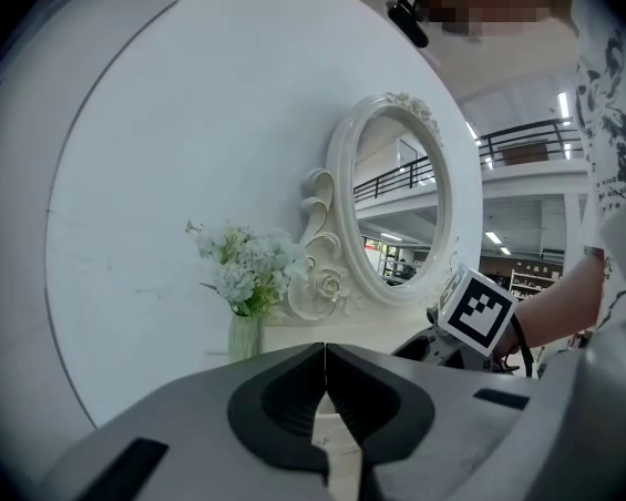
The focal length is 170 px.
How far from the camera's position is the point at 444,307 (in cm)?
14.0

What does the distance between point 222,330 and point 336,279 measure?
26.3 centimetres

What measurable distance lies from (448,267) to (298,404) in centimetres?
69.4

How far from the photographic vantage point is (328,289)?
0.324 m

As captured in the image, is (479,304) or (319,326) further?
(319,326)

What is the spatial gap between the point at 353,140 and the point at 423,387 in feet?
1.399

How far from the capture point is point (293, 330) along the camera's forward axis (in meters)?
0.313

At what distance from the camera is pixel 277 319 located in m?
0.308

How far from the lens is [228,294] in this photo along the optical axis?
0.524 ft

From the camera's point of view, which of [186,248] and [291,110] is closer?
[186,248]

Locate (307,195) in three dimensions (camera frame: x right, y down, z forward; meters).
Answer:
(-0.013, -0.120, 0.359)

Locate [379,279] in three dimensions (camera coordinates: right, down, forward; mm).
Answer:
(162, 71, 385)

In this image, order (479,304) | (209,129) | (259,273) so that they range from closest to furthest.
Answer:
(479,304) → (259,273) → (209,129)

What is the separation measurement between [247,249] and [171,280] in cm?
22.9

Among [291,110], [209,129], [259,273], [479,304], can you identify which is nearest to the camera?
[479,304]

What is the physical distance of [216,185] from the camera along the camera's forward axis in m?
0.299

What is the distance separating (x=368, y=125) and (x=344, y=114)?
71mm

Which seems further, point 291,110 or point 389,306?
point 389,306

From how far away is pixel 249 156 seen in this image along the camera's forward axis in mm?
317

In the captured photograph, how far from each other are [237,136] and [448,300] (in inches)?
17.63

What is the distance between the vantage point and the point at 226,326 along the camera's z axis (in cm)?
31.0

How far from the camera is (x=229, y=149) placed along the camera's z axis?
0.987 ft

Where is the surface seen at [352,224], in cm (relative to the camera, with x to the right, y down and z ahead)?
(8.3, -5.6, 34.5)
